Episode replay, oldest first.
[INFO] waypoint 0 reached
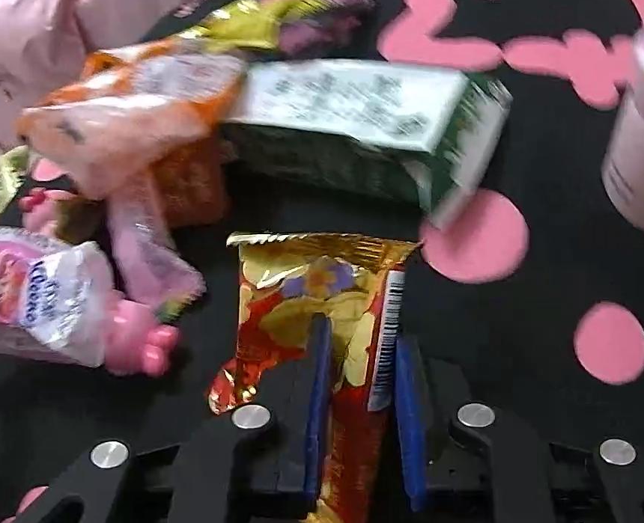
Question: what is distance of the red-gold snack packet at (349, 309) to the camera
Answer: ~12 centimeters.

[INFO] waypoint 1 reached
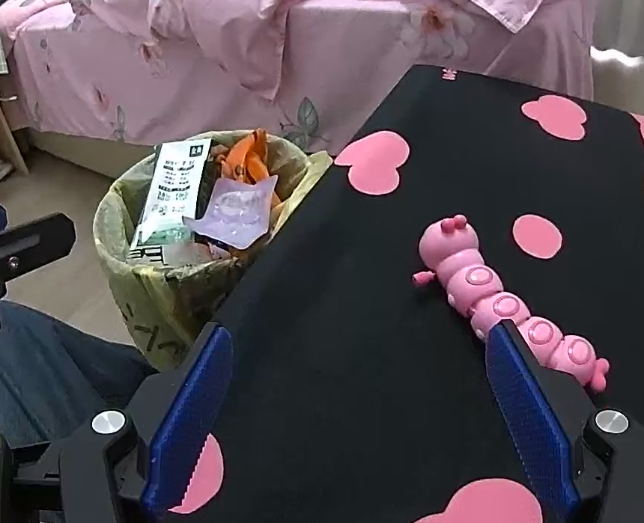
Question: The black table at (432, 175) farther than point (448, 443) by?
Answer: ~15 centimeters.

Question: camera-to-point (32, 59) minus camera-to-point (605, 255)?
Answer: ~87 centimeters.

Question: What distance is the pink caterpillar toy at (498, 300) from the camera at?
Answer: ~24 centimeters.

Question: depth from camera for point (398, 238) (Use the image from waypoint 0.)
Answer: ~18 centimeters.

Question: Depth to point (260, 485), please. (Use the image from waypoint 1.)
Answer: ~21 centimeters.

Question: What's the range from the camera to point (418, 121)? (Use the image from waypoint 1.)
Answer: ~42 centimeters.

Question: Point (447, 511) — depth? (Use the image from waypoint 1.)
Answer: ~19 centimeters.

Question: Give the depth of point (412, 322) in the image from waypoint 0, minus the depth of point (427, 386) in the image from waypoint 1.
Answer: -8 centimeters.

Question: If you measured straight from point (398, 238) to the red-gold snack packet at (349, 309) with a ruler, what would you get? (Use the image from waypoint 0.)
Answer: ~7 centimeters.

